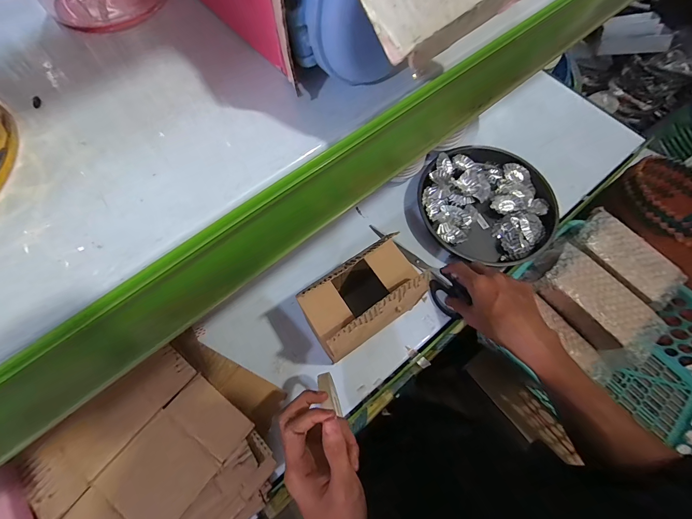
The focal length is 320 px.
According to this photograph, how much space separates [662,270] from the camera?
20.31 inches

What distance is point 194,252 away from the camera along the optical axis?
0.374 feet

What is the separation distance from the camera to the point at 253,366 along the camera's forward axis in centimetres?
44.2

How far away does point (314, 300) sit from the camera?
353mm

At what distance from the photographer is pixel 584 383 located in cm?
35.4

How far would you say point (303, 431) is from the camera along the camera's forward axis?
0.899 ft

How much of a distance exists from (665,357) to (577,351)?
323mm

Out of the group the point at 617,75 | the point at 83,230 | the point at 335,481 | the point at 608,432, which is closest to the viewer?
the point at 83,230

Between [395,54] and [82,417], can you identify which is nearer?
[395,54]

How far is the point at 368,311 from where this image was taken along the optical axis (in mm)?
315

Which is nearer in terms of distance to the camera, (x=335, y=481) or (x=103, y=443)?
(x=335, y=481)

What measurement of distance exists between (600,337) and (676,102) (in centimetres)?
175.9

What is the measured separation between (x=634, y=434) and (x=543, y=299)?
22.4cm

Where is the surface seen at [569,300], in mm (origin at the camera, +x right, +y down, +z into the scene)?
(347, 64, 496)

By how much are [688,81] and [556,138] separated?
58.39 inches

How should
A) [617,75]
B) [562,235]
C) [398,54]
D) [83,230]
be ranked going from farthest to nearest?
[617,75] > [562,235] > [83,230] > [398,54]

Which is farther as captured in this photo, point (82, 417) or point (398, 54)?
point (82, 417)

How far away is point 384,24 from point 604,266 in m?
0.60

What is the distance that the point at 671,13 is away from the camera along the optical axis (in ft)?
4.82

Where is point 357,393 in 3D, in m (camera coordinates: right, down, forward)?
(0.016, 0.180, 0.429)

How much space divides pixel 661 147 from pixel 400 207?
1.81 m

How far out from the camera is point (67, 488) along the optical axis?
279mm

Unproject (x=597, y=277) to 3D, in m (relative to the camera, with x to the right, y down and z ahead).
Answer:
(0.399, 0.028, 0.506)
